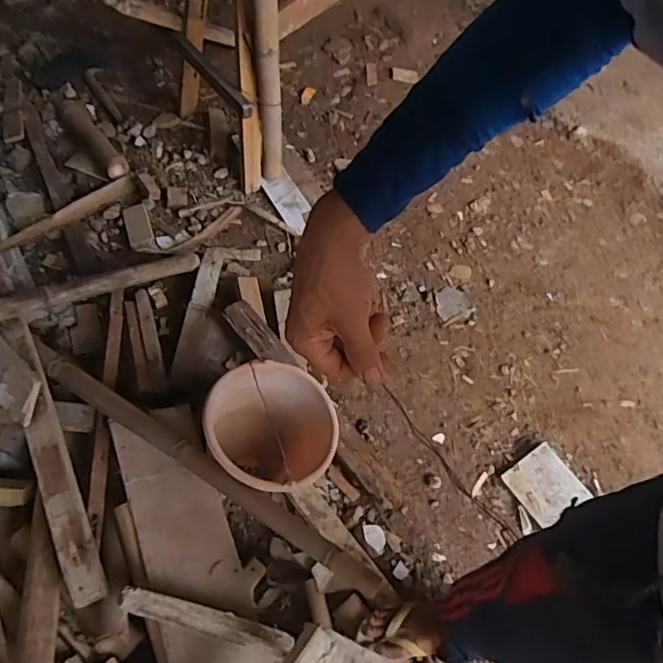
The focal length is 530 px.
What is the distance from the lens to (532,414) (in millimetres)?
1351

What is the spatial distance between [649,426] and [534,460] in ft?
1.132

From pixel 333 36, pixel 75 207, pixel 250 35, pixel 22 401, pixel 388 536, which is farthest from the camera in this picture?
pixel 333 36

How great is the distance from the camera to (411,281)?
1.524 m

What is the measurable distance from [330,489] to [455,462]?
312 mm

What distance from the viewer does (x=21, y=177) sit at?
1692 millimetres

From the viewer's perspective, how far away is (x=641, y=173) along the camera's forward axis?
1763 millimetres

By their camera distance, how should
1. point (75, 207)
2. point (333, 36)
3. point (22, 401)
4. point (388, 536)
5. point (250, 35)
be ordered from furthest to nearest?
1. point (333, 36)
2. point (75, 207)
3. point (250, 35)
4. point (388, 536)
5. point (22, 401)

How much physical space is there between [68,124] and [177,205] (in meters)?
0.570

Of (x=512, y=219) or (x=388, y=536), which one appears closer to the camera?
(x=388, y=536)

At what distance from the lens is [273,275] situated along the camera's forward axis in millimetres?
1487

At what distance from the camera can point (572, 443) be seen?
132.0 centimetres

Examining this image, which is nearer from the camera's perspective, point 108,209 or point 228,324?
point 228,324

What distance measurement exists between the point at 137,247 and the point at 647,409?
146.8 cm

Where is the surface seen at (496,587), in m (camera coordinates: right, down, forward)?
(0.200, 0.312, 0.643)

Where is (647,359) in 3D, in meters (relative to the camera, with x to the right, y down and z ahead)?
(0.866, 0.076, 1.453)

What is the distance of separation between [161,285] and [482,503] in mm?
982

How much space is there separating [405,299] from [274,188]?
547mm

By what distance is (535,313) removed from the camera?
4.983 ft

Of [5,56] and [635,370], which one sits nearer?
[635,370]

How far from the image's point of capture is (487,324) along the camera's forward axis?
146.3cm

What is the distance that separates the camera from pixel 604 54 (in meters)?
0.358

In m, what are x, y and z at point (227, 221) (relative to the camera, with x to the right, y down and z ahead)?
(-0.310, -0.328, 1.591)
